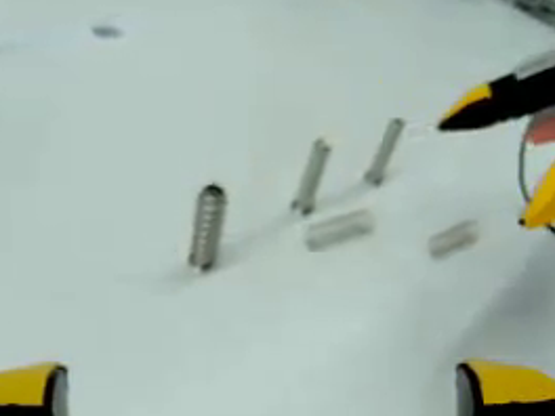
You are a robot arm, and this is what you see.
Tell me if the spot at pixel (133, 259) is beyond 100 mm from the camera. Answer yes or no.
yes
Which of the spot at pixel (43, 110) and the spot at pixel (291, 391) is at the greater distance from the camera?
the spot at pixel (43, 110)
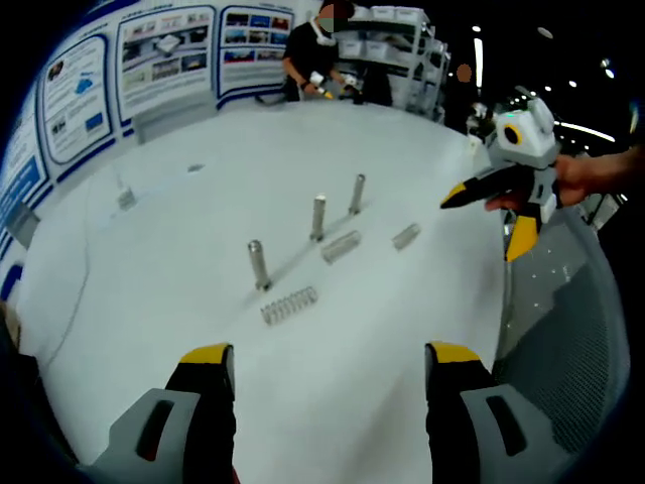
Tell me if the spot at pixel (333, 390) is beyond 200 mm from the camera. Answer yes or no.
no
Which of the spot at pixel (147, 315) and the spot at pixel (277, 69) is at the greater distance from the camera?
the spot at pixel (277, 69)
